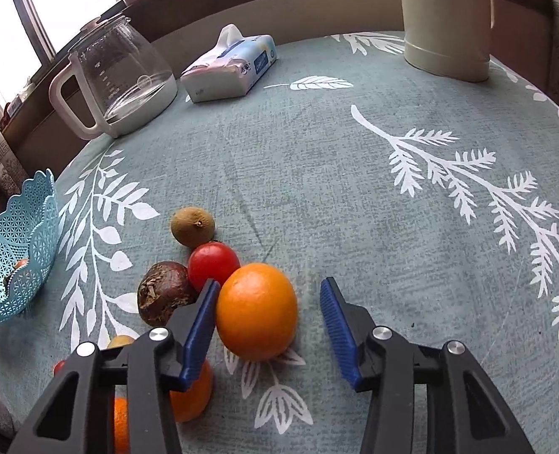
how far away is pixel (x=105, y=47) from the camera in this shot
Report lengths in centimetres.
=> approx. 25.0 centimetres
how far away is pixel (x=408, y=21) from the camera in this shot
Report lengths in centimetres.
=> approx. 21.7 centimetres
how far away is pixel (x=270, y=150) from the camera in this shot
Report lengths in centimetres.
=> approx. 20.3 centimetres
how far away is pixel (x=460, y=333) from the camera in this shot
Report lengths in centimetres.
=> approx. 9.3 centimetres
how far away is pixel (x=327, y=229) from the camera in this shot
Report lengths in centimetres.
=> approx. 14.8 centimetres
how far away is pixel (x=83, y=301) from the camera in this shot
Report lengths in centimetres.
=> approx. 16.4 centimetres
